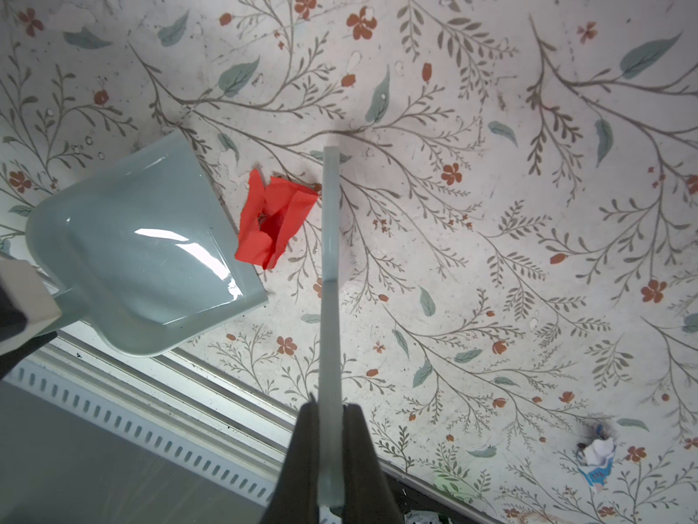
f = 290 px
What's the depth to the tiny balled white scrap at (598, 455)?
27.1 centimetres
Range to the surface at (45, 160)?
20.2 centimetres
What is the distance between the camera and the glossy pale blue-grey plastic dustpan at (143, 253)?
22.3 centimetres
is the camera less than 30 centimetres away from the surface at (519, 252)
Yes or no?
yes
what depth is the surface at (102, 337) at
20.1 centimetres
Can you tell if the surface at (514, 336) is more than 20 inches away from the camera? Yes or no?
no
